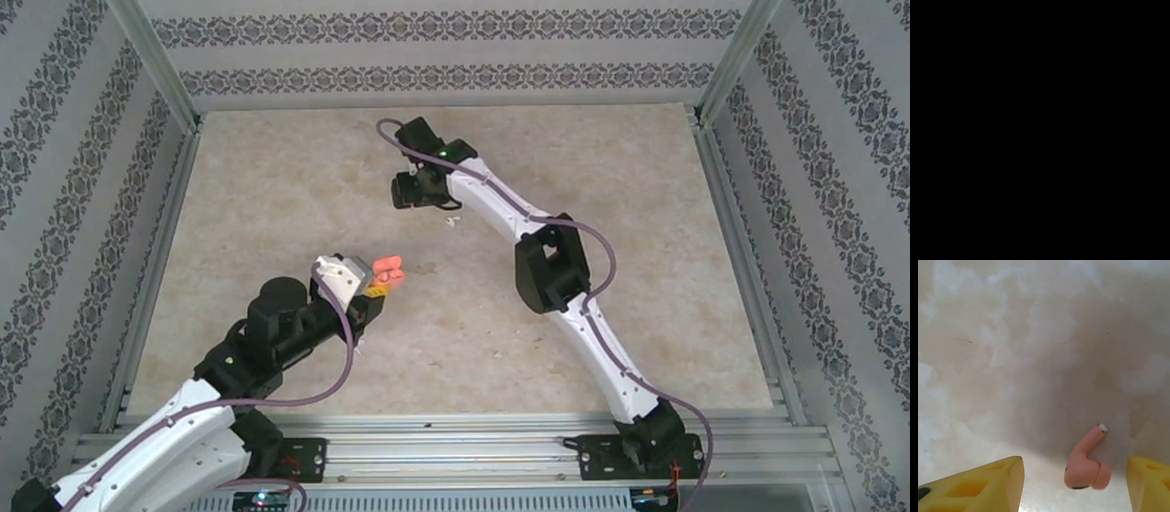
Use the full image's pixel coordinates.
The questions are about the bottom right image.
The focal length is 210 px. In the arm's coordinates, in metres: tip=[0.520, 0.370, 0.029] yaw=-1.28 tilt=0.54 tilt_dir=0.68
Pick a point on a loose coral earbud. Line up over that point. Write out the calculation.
Loose coral earbud: pixel (1087, 464)
Spot straight below the gripper: (1078, 461)
Gap right in the image: about 0.004 m
Gap up in the image: about -0.001 m
Image right, in the arm's axes = (cos(yaw), sin(yaw)) = (cos(-1.28), sin(-1.28)) = (0.287, -0.958)
Image up, in the arm's axes = (-sin(yaw), cos(yaw)) = (0.958, 0.287)
Move = gap right * image right + gap up * image up = 0.004 * (0.287, -0.958) + (-0.001) * (0.958, 0.287) = (0.000, -0.004) m
Goal = tip + move = (0.520, 0.370) + (0.000, -0.004) = (0.520, 0.366) m
Length of the move = sqrt(0.000^2 + (-0.004)^2) = 0.004 m
Lined up before moving (within 0.02 m)? 0.004 < 0.02, so yes
